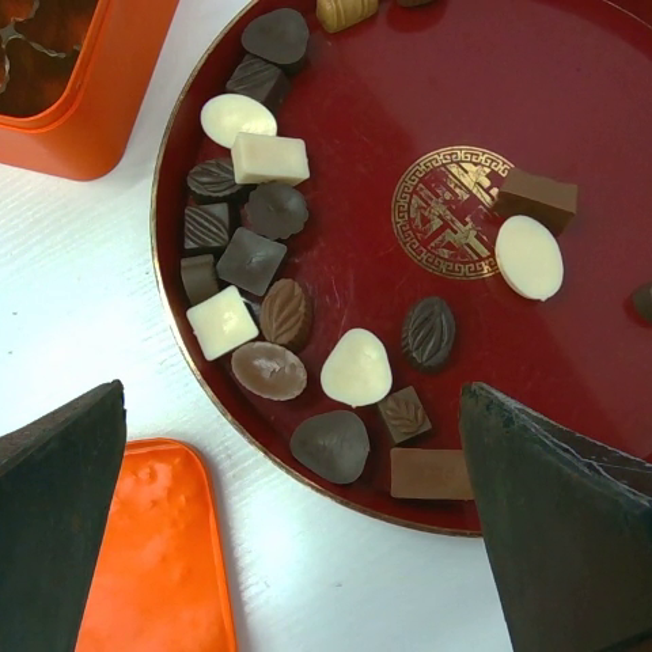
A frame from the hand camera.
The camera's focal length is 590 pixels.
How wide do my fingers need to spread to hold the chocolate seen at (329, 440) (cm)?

3.2 cm

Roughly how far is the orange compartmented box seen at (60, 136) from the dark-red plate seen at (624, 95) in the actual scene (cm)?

27.9 cm

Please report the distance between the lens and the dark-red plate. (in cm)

29.4 cm

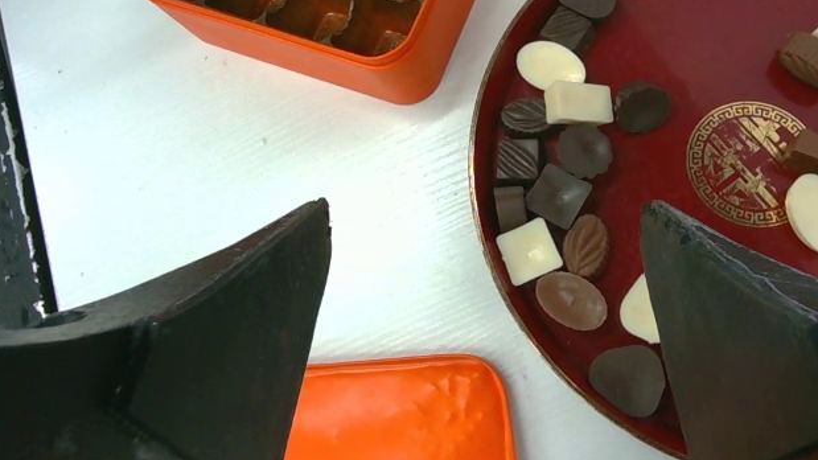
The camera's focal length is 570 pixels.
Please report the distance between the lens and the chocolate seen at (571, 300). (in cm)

28.1 cm

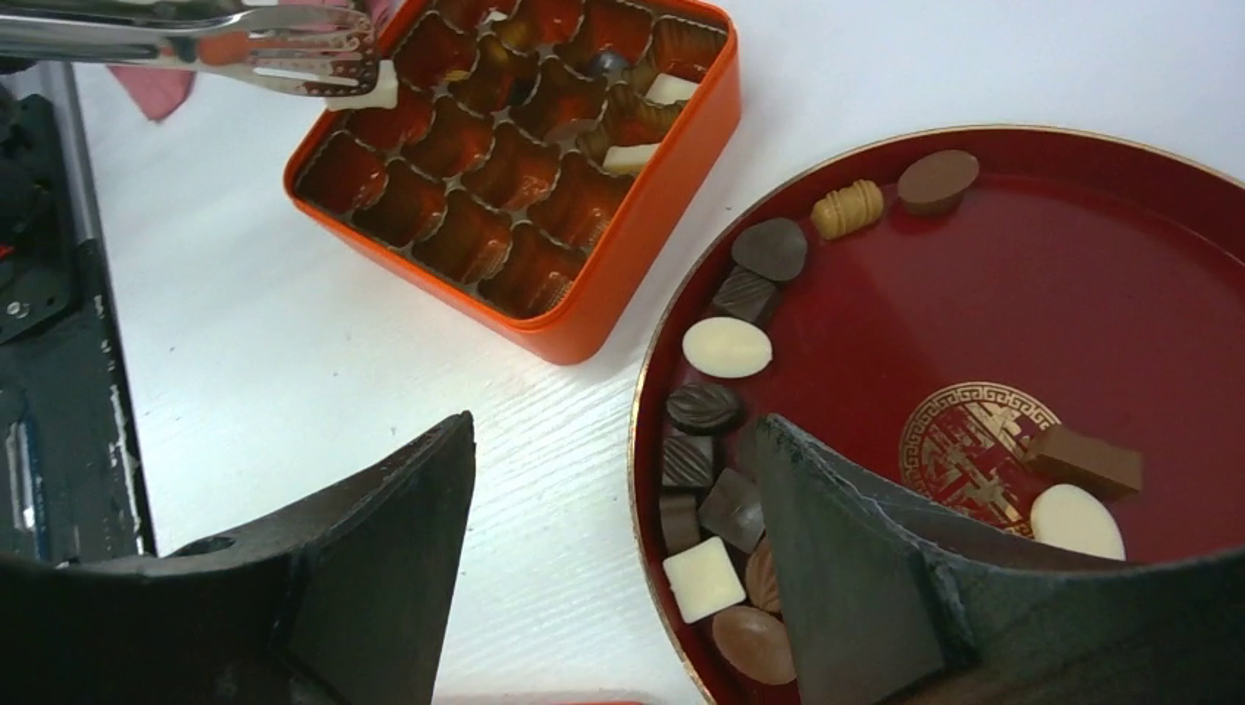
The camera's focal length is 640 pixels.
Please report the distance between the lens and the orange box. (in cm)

31.7 cm

